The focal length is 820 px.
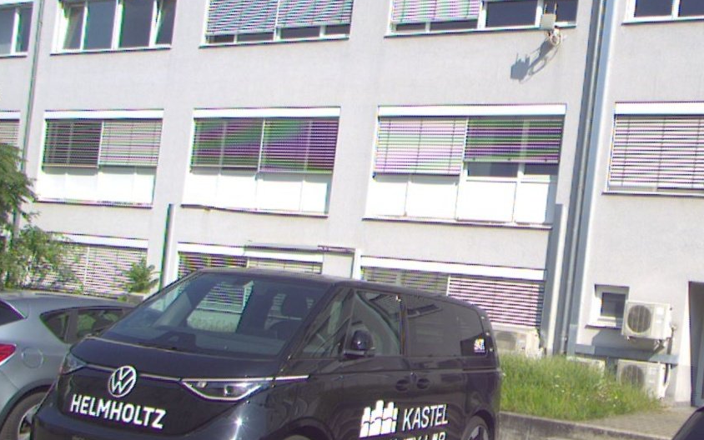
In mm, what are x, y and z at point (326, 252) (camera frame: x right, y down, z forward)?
(-504, 676, 18315)

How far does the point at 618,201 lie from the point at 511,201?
88.8 inches

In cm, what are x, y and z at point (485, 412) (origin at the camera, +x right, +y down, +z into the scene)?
(138, 192, 844)

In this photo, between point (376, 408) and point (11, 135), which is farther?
point (11, 135)

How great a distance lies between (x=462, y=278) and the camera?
16372 mm

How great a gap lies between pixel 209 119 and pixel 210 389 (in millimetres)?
16100

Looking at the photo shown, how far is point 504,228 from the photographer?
15915 millimetres

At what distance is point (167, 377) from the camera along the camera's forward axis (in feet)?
18.4

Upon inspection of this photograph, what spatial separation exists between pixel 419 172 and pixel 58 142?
1204cm

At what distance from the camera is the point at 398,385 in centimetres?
678

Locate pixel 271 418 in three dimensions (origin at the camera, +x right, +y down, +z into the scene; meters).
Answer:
(-0.51, 1.22, 5.32)

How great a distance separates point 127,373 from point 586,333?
10.6 m

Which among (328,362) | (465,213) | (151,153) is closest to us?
(328,362)

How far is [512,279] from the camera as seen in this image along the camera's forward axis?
1568 centimetres

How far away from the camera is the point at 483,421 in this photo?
8.11m

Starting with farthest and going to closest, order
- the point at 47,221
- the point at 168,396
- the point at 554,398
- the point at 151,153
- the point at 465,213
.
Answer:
1. the point at 47,221
2. the point at 151,153
3. the point at 465,213
4. the point at 554,398
5. the point at 168,396

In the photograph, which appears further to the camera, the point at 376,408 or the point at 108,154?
the point at 108,154

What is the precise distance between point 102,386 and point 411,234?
11818 mm

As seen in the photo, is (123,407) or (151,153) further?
(151,153)

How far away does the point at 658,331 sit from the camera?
13.3 m

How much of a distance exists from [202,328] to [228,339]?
277 mm

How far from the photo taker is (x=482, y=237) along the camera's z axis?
16147 millimetres

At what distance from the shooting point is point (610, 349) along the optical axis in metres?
14.2
